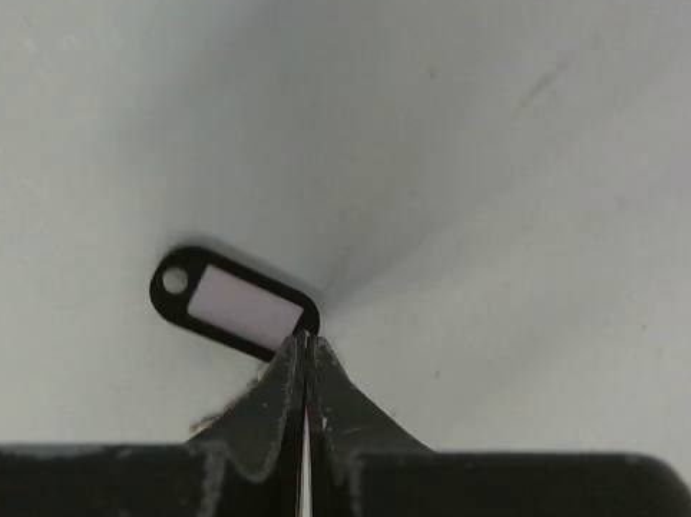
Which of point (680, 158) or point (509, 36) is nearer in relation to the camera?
point (509, 36)

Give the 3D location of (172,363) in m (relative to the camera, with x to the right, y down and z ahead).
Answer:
(-0.052, 0.032, 0.165)

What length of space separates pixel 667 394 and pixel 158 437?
0.19 meters

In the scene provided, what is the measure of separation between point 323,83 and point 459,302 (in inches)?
3.20

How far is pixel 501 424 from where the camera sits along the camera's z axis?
211mm

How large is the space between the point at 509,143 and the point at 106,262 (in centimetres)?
11.4

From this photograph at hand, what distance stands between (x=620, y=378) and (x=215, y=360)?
15.0cm

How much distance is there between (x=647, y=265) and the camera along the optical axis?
19.1cm

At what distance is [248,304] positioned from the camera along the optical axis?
0.16 meters

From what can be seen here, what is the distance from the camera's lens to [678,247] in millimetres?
190

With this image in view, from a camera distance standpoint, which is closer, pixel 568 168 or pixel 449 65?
pixel 449 65

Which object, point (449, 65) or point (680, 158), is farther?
point (680, 158)

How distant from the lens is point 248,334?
0.525 ft

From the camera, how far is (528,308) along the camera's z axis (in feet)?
0.61

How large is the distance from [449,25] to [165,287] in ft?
0.32

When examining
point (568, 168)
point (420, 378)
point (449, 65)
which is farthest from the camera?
point (420, 378)

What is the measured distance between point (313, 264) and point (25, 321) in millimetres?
82

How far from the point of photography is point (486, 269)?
176 mm

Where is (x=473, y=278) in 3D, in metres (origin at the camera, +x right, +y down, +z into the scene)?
(0.039, 0.006, 0.177)

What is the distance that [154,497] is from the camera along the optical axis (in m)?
0.03

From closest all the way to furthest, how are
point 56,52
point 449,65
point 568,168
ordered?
point 56,52
point 449,65
point 568,168

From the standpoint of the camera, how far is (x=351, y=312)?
0.17 meters

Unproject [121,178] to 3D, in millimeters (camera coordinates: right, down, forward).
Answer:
(-56, -20, 136)
